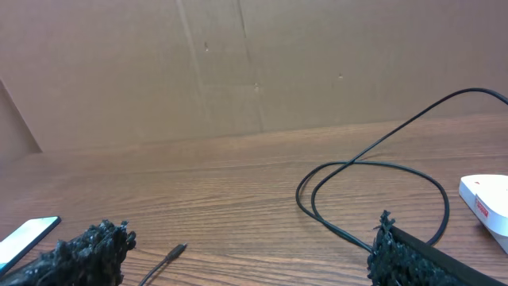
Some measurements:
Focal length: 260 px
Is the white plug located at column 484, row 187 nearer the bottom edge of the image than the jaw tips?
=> No.
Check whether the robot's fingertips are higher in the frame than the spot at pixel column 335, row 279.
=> Yes.
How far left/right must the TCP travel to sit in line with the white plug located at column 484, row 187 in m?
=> Right 0.277 meters.
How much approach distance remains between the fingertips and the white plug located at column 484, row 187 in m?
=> Roughly 0.185 meters.
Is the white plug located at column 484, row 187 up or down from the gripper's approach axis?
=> Down.
